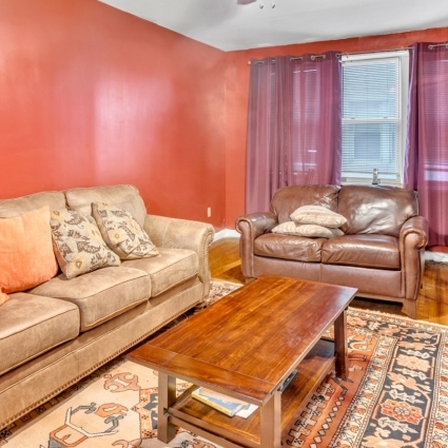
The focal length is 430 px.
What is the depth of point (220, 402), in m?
1.720
